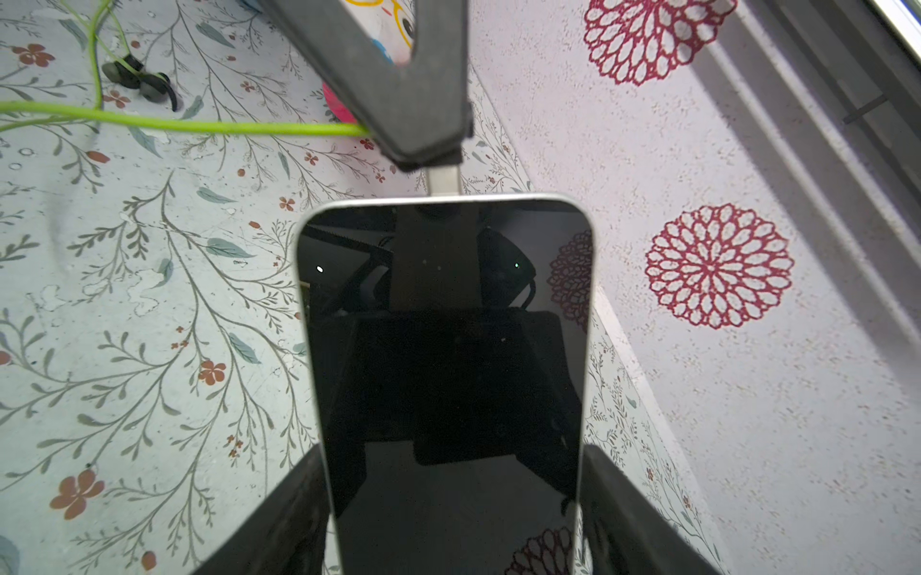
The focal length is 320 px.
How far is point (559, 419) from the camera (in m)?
0.106
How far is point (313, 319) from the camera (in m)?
0.094
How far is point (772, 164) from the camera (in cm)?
41.5
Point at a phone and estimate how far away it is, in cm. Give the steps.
Pixel: (446, 342)
Edge pixels: (315, 389), (584, 382)
Apparent size = sqrt((584 - 315)^2 + (389 - 382)^2) = 269 px
Real size ≈ 8.4 cm
Distance = focal length * real size / apparent size = 320 * 8.4 / 269 = 10.0 cm
